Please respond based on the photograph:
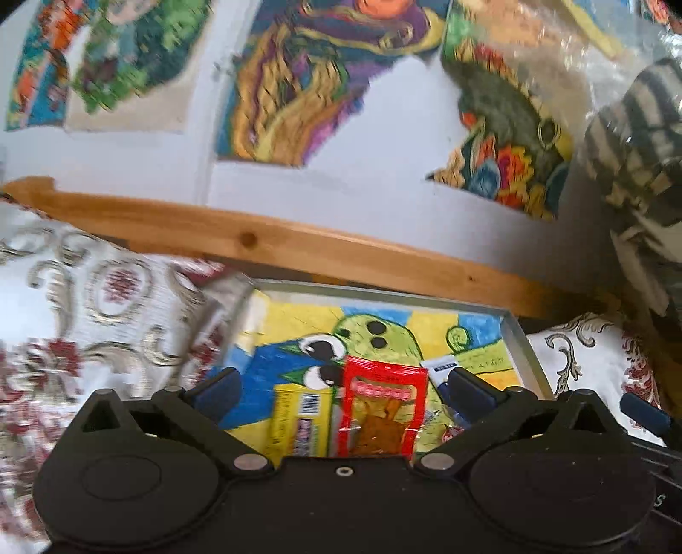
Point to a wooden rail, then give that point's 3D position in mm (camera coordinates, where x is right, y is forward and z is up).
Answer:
[273, 243], at (-86, 370, 60)

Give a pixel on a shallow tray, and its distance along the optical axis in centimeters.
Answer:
(523, 342), 36.5 centimeters

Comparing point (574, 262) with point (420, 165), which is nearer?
point (420, 165)

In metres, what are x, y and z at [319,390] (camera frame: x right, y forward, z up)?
(-0.024, 0.283, -0.089)

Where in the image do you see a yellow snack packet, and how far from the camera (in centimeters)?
[298,416], 25.5 centimeters

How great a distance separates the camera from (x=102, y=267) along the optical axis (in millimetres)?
244

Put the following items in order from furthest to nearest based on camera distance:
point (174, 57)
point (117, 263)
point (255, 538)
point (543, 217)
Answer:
point (543, 217), point (174, 57), point (117, 263), point (255, 538)

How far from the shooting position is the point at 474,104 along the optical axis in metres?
0.363

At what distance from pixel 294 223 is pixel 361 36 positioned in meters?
0.276

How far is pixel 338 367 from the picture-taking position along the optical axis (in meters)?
0.337

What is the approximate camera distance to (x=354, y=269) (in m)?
0.390

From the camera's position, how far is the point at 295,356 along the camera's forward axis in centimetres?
34.2

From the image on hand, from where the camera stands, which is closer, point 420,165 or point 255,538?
point 255,538

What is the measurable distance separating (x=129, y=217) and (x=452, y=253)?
0.460 meters

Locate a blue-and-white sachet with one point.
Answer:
(441, 368)

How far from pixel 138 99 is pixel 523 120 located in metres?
0.571

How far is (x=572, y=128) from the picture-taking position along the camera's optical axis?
1.198 feet

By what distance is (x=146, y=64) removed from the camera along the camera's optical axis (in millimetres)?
307

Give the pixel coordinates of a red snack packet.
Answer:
(381, 409)

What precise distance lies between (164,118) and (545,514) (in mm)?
515

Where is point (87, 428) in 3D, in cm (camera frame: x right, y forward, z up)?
(-7.4, 6.2, -3.9)

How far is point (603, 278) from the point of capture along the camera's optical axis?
476 mm
